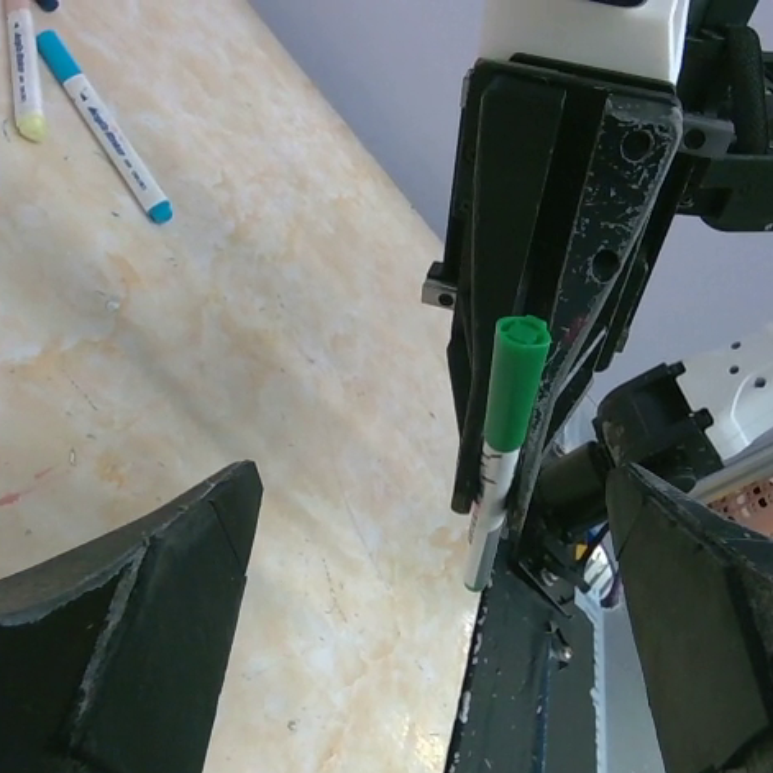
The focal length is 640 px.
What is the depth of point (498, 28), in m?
0.182
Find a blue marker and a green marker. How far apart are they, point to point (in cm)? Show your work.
Blue marker: at (54, 53), depth ≈ 34.4 cm
Green marker: at (522, 337), depth ≈ 14.0 cm
Offset in the image plane ≈ 28.3 cm
Depth offset = 34.4 − 14.0 = 20.4 cm
Distance = √(offset in the image plane² + depth offset²) = √(28.3² + 20.4²) = 34.9 cm
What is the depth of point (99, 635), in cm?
7.8
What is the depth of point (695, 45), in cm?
24.0
